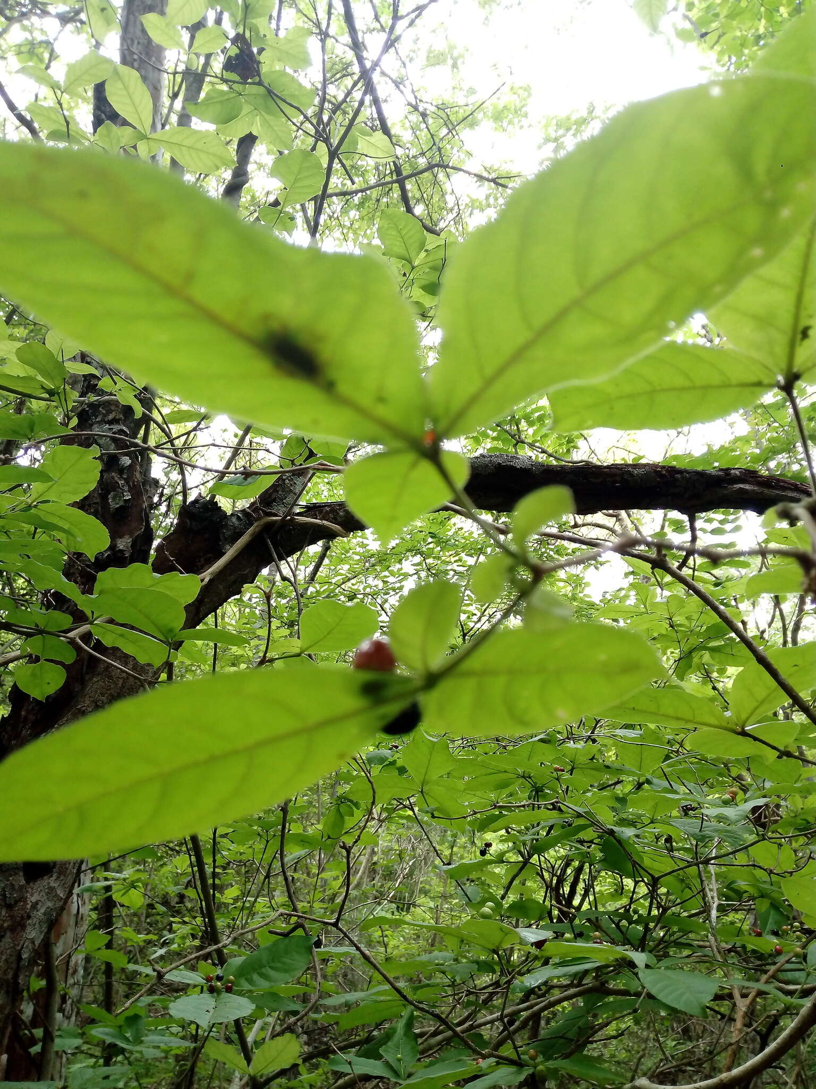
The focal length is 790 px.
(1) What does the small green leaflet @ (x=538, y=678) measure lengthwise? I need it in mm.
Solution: 45 millimeters
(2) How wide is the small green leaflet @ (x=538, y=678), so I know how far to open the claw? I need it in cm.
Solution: 1.9 centimeters
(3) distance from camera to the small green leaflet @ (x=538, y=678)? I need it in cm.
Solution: 15.1 centimeters
